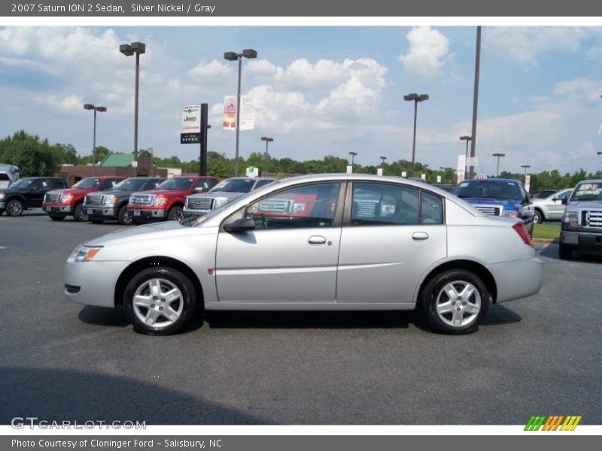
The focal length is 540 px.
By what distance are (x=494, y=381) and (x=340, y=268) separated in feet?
5.73

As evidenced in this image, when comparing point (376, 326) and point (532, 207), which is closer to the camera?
point (376, 326)

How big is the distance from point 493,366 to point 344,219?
1952 mm

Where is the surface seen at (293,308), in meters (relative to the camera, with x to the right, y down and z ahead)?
(-0.08, 0.84, 5.44)

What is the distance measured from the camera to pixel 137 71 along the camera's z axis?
3059 cm

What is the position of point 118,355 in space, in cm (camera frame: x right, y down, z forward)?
(-163, 117, 479)

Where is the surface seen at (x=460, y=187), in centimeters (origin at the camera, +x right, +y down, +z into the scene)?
(390, -93, 1306)

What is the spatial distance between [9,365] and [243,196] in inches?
103

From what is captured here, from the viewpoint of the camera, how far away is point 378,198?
557 centimetres

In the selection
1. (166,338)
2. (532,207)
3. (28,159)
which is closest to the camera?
(166,338)

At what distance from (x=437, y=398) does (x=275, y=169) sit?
76719mm

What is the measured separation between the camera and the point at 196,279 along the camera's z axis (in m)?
5.41

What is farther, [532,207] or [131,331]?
[532,207]

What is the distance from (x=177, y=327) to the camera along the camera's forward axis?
535 centimetres

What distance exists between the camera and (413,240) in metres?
5.43

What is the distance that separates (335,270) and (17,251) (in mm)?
8879

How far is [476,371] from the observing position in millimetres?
4547

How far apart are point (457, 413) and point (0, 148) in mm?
77501

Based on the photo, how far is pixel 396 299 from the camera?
548 cm

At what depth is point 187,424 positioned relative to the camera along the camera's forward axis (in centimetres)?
354

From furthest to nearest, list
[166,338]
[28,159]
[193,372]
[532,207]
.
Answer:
[28,159] → [532,207] → [166,338] → [193,372]

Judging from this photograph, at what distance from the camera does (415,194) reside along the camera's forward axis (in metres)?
5.67
